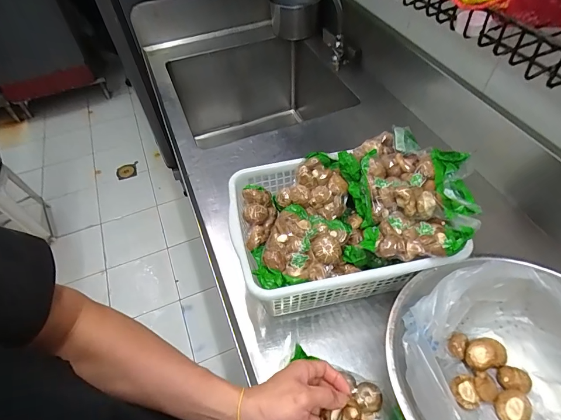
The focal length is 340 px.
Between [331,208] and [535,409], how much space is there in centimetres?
43.4

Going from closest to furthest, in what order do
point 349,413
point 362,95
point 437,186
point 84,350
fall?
1. point 84,350
2. point 349,413
3. point 437,186
4. point 362,95

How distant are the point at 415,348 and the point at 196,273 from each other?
1.34 metres

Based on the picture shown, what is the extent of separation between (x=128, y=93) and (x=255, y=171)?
230.9cm

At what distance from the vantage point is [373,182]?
59.2 cm

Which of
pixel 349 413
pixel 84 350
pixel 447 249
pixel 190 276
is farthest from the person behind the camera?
pixel 190 276

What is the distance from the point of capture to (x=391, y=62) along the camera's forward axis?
1064mm

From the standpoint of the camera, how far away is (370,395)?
20.52 inches

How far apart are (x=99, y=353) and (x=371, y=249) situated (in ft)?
1.32

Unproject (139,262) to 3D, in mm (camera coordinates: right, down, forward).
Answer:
(-705, 262, 1717)

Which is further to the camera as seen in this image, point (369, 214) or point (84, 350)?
point (369, 214)

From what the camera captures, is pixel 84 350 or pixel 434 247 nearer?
pixel 84 350

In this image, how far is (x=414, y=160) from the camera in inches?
24.52

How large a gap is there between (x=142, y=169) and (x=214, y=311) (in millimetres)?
1073

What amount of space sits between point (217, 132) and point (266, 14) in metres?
0.51

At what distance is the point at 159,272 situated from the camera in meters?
1.67

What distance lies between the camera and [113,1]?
1.28 m

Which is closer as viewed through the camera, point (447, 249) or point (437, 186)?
point (447, 249)

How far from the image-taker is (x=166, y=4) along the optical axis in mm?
1211

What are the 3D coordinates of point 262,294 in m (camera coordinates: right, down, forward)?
(-0.027, 0.125, 0.503)

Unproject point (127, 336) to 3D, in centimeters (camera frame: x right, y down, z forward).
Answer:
(-17.4, 14.4, 39.0)

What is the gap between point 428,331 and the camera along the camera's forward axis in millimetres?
467

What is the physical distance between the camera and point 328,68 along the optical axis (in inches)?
57.04
